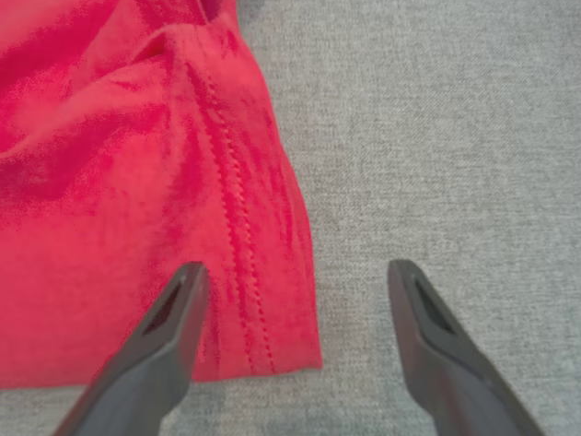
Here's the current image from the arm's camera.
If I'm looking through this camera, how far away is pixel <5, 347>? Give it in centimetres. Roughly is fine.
11cm
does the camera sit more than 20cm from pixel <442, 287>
no
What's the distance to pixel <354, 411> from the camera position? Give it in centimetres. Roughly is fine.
12cm
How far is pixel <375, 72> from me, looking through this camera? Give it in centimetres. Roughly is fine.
16cm
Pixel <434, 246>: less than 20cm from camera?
yes
